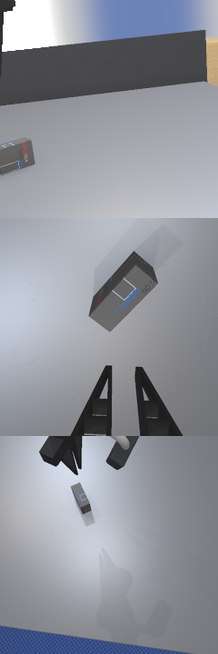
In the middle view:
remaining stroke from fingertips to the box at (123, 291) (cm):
13.3
